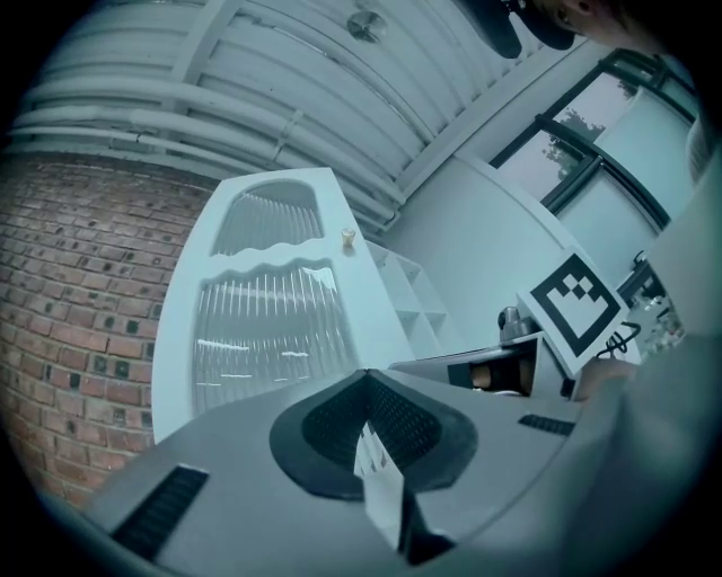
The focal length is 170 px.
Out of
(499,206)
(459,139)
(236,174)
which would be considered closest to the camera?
(236,174)

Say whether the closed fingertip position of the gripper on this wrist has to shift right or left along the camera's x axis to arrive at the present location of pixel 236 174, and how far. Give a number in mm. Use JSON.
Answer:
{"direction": "left", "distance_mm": 766}

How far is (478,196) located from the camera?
1.012m

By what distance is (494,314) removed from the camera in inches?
34.61

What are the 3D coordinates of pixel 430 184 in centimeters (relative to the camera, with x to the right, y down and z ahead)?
(59.3, -90.4, 131.9)

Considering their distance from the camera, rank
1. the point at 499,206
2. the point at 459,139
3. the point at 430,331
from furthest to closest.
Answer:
the point at 459,139
the point at 499,206
the point at 430,331

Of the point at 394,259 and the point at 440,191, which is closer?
the point at 394,259

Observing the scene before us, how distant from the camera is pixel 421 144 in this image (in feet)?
3.988

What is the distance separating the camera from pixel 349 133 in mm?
1031

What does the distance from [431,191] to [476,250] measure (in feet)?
2.230

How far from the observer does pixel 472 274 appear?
3.326ft

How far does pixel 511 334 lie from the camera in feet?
0.374

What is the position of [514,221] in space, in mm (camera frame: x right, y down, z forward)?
(962, -412, 830)

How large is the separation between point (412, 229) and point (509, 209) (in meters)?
0.764

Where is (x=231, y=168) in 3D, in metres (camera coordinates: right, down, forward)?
(-0.758, -0.681, 0.719)

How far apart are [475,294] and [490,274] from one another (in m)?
0.160

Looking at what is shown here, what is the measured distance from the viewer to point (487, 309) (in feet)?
2.996

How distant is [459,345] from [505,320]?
741 millimetres

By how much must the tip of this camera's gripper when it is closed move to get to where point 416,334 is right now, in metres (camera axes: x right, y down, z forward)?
(0.196, 0.130, 0.511)

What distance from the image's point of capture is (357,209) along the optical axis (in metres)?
1.240

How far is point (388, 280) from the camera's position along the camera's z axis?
762mm

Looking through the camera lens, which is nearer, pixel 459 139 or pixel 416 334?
pixel 416 334

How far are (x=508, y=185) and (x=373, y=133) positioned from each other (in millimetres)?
1064

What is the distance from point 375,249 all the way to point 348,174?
71.8 cm

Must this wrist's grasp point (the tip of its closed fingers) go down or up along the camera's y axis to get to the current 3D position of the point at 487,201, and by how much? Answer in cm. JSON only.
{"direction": "up", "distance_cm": 65.1}

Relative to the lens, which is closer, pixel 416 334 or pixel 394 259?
pixel 416 334

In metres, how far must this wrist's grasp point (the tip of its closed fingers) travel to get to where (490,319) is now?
1.110
